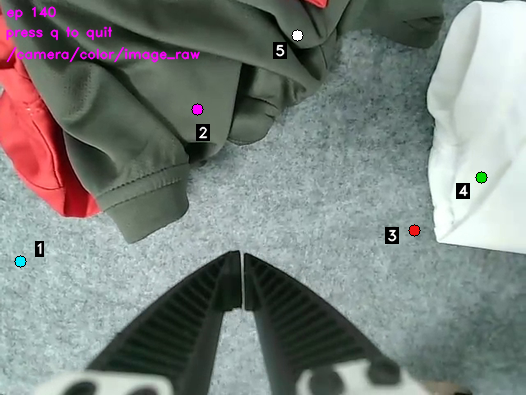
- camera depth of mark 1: 26.6 cm
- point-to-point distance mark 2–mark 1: 18.9 cm
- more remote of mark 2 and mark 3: mark 3
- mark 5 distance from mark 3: 13.5 cm
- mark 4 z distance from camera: 20.1 cm
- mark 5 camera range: 18.2 cm
